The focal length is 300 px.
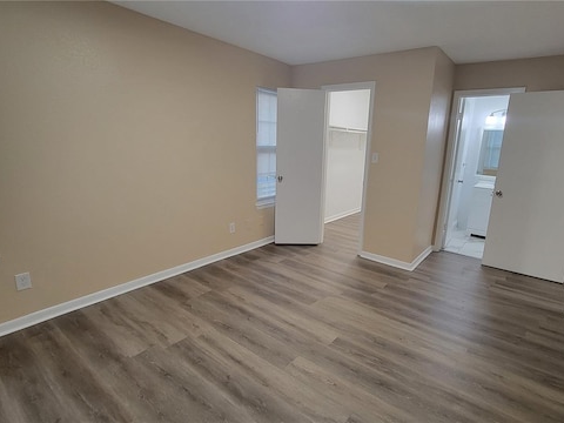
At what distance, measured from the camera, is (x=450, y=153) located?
136 inches

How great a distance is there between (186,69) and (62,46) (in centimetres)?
91

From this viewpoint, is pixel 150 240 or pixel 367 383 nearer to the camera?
pixel 367 383

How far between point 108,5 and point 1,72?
0.88m

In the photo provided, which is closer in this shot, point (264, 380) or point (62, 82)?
point (264, 380)

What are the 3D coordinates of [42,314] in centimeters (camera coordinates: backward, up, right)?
(-244, -76, -175)

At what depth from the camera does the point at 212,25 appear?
270 cm

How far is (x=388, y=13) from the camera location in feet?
7.04

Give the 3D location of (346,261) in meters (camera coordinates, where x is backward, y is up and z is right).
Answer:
(-3.50, -0.60, 0.78)

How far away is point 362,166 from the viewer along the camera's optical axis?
6.05 m

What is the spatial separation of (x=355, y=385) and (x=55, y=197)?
8.01ft

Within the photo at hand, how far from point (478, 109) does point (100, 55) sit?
4999 mm

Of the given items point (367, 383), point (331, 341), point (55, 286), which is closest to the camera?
point (367, 383)

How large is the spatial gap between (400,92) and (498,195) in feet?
5.37

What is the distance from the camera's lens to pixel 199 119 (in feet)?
10.1

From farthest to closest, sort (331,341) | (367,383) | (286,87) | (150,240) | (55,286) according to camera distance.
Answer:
(286,87) → (150,240) → (55,286) → (331,341) → (367,383)

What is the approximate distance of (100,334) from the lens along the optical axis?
2254 mm

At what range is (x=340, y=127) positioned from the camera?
5.00 metres

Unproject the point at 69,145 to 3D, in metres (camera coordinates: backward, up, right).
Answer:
(-2.39, 0.49, -1.53)

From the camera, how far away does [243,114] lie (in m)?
3.47

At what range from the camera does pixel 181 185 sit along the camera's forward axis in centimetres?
307

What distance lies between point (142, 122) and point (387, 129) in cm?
238

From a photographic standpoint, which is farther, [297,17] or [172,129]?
[172,129]
